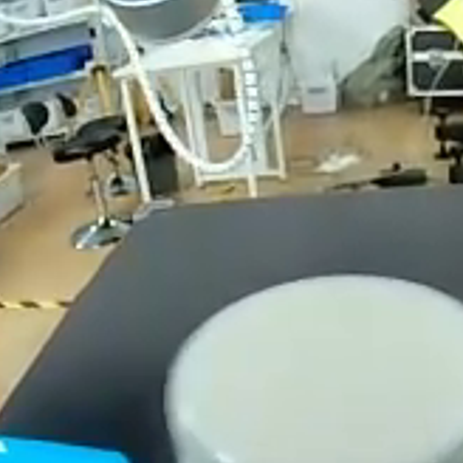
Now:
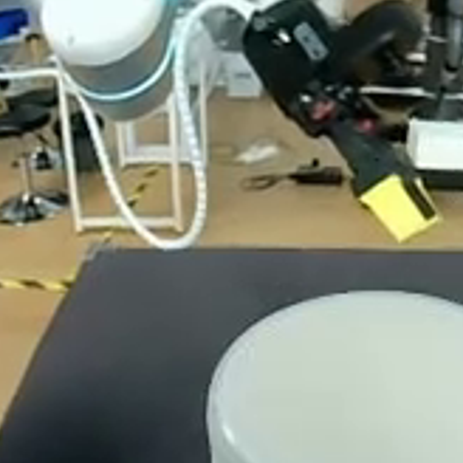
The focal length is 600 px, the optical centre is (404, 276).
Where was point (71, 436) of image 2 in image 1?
[97, 382]
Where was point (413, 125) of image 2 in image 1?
out of view
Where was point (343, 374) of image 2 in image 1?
moved
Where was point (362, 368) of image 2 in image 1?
moved
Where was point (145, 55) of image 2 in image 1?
out of view
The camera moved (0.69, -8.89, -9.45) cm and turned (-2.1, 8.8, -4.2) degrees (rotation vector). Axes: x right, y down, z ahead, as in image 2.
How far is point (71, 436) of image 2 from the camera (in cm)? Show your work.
Same point in image 1: (97, 382)
Lens distortion: too large to triangulate
Depth ~ 42.3 cm
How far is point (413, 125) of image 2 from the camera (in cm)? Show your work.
Same point in image 1: out of view, so can't triangulate
Depth ~ 261.5 cm
